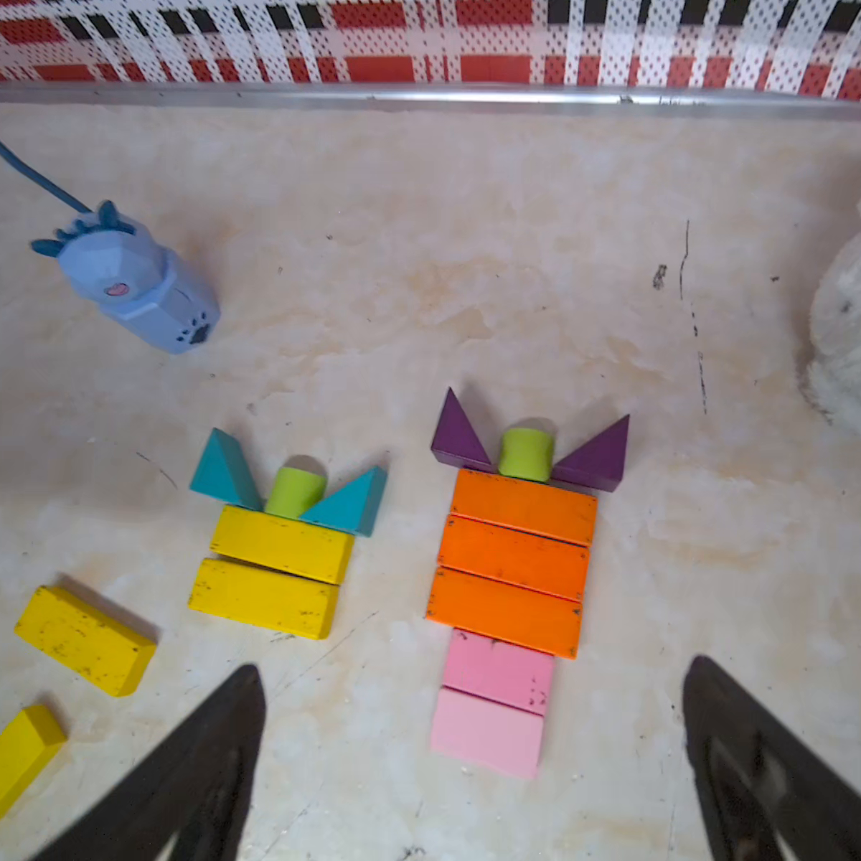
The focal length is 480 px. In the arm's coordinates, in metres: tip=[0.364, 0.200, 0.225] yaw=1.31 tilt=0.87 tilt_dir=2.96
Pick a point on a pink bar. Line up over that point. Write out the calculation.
Pink bar: at (496, 671)
Going straight down, the gripper lands at: (499, 665)
Error right in the picture ≈ -0.001 m
Error up in the picture ≈ -0.003 m
Picture right, in the arm's axes = (cos(yaw), sin(yaw)) = (cos(1.31), sin(1.31)) = (0.258, 0.966)
Picture up, in the arm's axes = (-sin(yaw), cos(yaw)) = (-0.966, 0.258)
Move = error right * picture right + error up * picture up = -0.001 * (0.258, 0.966) + (-0.003) * (-0.966, 0.258) = (0.003, -0.002) m
Target = tip + move = (0.364, 0.200) + (0.003, -0.002) = (0.367, 0.198) m
Distance to move = sqrt(0.003^2 + (-0.002)^2) = 0.004 m
Lined up to begin with (within 0.02 m)? 0.004 < 0.02, so yes
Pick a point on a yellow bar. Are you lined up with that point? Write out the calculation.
Yellow bar: at (267, 599)
Going straight down, the gripper lands at: (499, 665)
Error right in the picture ≈ -0.143 m
Error up in the picture ≈ 0.032 m
Picture right, in the arm's axes = (cos(yaw), sin(yaw)) = (cos(1.31), sin(1.31)) = (0.258, 0.966)
Picture up, in the arm's axes = (-sin(yaw), cos(yaw)) = (-0.966, 0.258)
Move = error right * picture right + error up * picture up = -0.143 * (0.258, 0.966) + 0.032 * (-0.966, 0.258) = (-0.068, -0.130) m
Target = tip + move = (0.364, 0.200) + (-0.068, -0.130) = (0.296, 0.070) m
Distance to move = sqrt((-0.068)^2 + (-0.130)^2) = 0.147 m
Lined up (within 0.02 m)? 0.147 >= 0.02, so no
